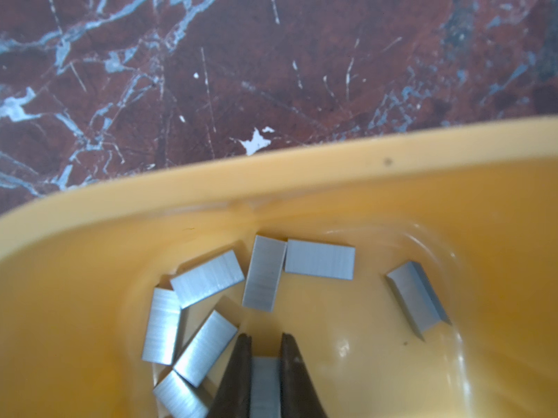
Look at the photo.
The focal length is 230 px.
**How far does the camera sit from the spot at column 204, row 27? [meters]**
The spot at column 204, row 27 sits about 0.101 meters away.

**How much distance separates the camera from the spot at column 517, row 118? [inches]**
4.3 inches.

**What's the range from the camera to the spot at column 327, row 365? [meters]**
The spot at column 327, row 365 sits about 0.098 meters away.

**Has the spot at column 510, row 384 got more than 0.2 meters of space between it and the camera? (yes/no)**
no

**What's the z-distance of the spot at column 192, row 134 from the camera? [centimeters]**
10.0 centimeters or so.

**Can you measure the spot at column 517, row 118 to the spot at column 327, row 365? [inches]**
Best guess: 5.0 inches.

